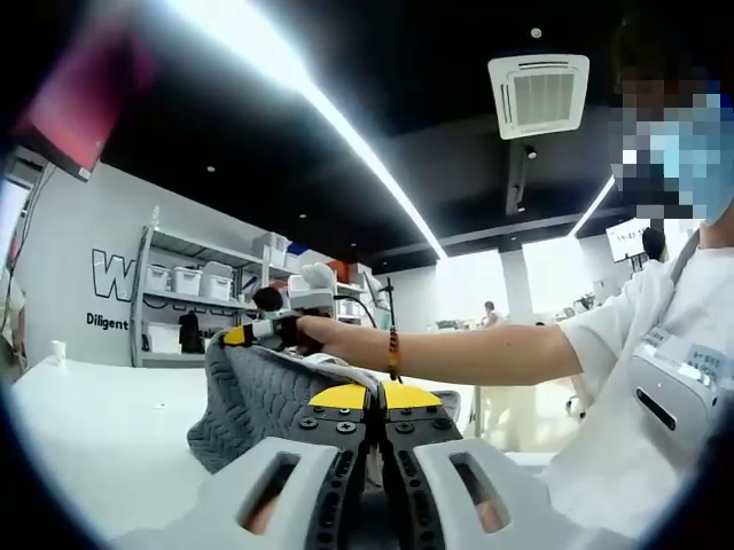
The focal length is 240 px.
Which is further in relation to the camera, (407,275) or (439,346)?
(407,275)

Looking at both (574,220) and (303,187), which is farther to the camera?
(574,220)

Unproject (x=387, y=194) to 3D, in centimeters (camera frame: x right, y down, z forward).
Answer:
(23.4, -114.1, 331.1)

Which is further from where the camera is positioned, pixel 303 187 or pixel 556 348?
pixel 303 187

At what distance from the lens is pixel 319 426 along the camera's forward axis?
7.0 cm

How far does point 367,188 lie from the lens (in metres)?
3.124

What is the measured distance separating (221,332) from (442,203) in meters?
3.853

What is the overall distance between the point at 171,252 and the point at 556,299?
22.578 ft

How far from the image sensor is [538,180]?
2.858 metres

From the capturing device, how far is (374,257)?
17.769ft

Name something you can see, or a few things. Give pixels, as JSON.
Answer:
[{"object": "towel", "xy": [266, 401]}]

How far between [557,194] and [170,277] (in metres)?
5.586

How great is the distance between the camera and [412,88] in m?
1.668

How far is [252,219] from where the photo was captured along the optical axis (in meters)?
3.321

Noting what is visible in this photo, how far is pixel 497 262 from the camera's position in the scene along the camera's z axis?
5.089 meters

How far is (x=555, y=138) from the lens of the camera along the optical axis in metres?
1.912

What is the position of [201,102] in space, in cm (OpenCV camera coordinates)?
(-150.0, -152.5, 132.9)

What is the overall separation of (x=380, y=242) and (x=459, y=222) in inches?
63.81
